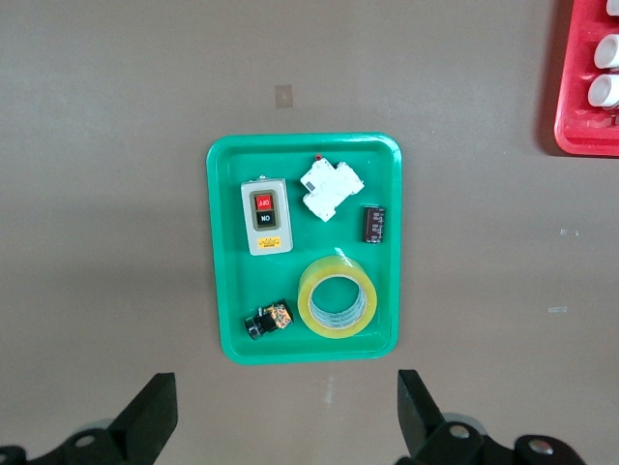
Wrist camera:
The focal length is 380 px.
Question: How much more must the gripper move forward for its fingers to be level with the tray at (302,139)?
Options: 62.6 centimetres | 196.2 centimetres | 110.8 centimetres | 35.4 centimetres
Answer: 35.4 centimetres

